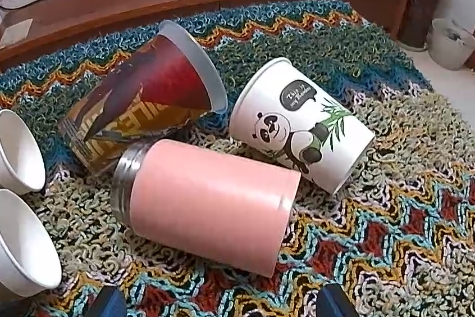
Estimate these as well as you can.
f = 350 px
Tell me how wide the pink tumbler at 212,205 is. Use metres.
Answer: Approximately 0.059 m
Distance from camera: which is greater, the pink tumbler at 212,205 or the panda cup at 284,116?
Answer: The panda cup
